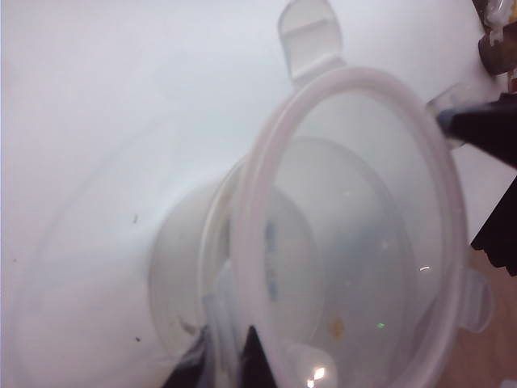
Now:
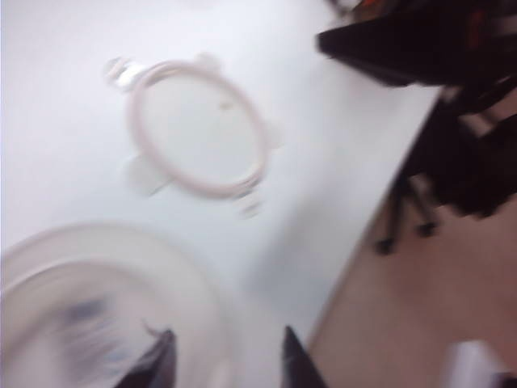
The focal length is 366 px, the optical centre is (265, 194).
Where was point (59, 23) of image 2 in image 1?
out of view
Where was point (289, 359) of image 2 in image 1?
on the gripper
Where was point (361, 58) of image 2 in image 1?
moved
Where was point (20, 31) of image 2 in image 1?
out of view
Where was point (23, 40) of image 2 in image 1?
out of view
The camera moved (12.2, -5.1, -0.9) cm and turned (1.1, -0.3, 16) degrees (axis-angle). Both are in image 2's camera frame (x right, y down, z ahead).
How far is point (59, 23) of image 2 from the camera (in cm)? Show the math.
Same point in image 1: out of view, so can't triangulate
Depth by eye ≈ 32.7 cm
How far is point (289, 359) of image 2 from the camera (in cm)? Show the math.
Same point in image 1: it moves with the camera, so can't triangulate
Depth by eye ≈ 8.4 cm
